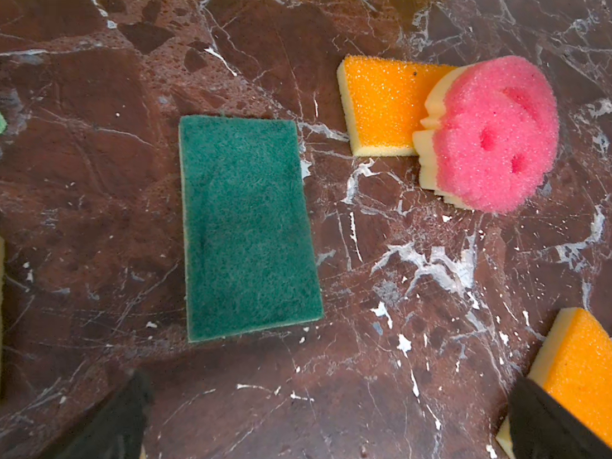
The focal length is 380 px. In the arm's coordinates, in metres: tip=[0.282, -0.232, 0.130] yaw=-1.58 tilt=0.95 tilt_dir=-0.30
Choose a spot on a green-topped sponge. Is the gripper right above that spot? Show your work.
Green-topped sponge: pixel (251, 226)
Going straight down, the gripper lands at: (237, 389)
Error right in the picture ≈ -0.003 m
Error up in the picture ≈ 0.077 m
Picture right, in the arm's axes = (cos(yaw), sin(yaw)) = (cos(-1.58), sin(-1.58)) = (-0.009, -1.000)
Picture up, in the arm's axes = (-sin(yaw), cos(yaw)) = (1.000, -0.009)
Move = error right × picture right + error up × picture up = -0.003 × (-0.009, -1.000) + 0.077 × (1.000, -0.009) = (0.077, 0.002) m
New position = tip + move = (0.282, -0.232) + (0.077, 0.002) = (0.359, -0.230) m
Length of the move = √(0.077² + 0.002²) = 0.077 m
Lined up (within 0.02 m)? 0.077 ≥ 0.02, so no
